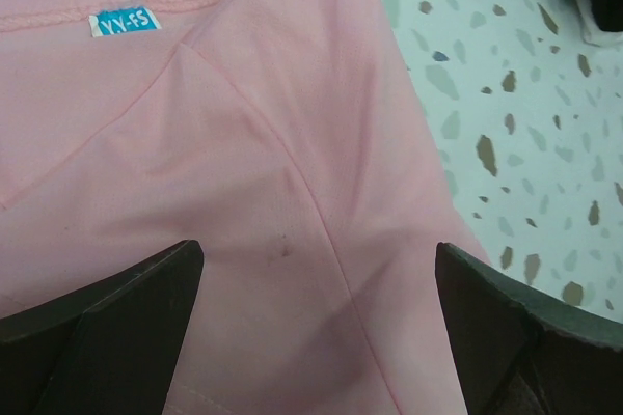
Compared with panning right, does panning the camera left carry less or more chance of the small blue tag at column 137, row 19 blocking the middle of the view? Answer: more
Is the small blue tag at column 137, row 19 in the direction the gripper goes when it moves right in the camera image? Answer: no
